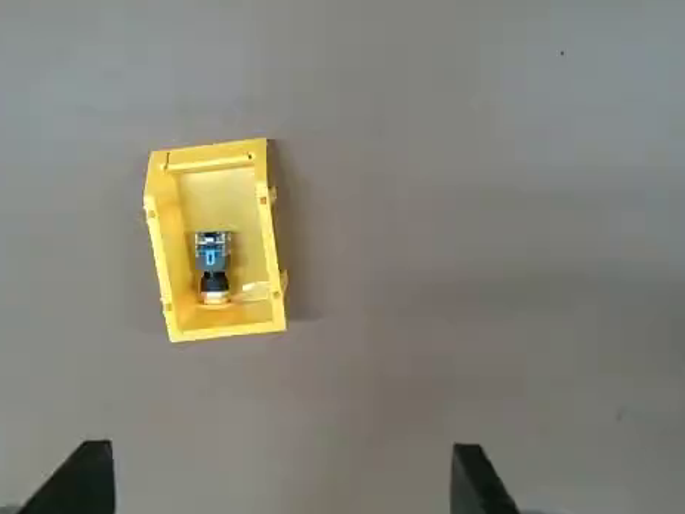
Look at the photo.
Along the camera's viewing axis, the orange-capped bottle at pixel (210, 267) is 0.558 m out.
The vector from the orange-capped bottle at pixel (210, 267) to the surface at (515, 163) has a length of 0.323 m.
Measured from the camera, the surface at (632, 384) is 0.645 m away.
Relative to the camera, the surface at (317, 334) sits at a depth of 0.622 m.
Seen from the camera, the surface at (51, 120) lies at a depth of 0.566 m.
